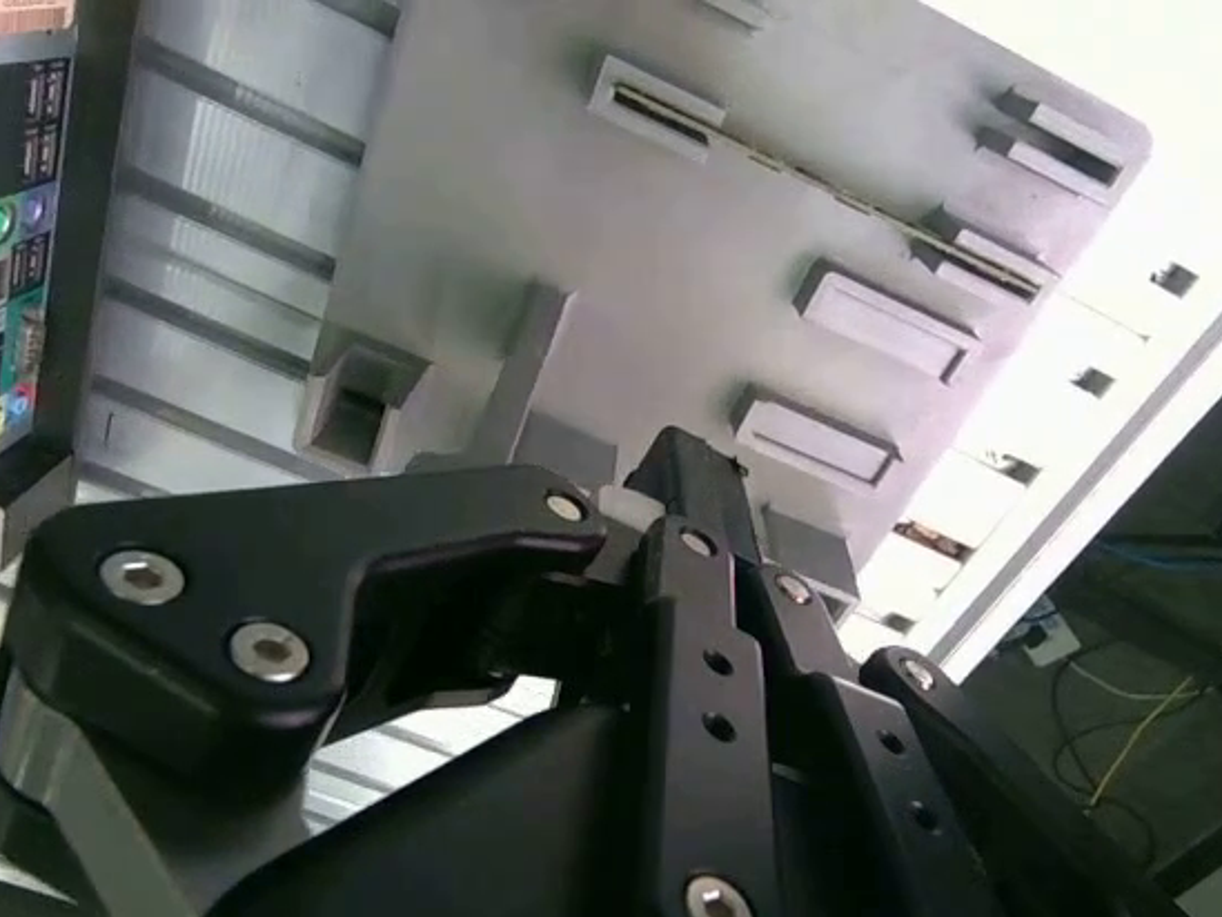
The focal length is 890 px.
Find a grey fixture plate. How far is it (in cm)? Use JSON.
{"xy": [499, 188], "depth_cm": 27.3}
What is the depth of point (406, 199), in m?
0.277
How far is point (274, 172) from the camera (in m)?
0.279
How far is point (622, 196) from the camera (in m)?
0.272
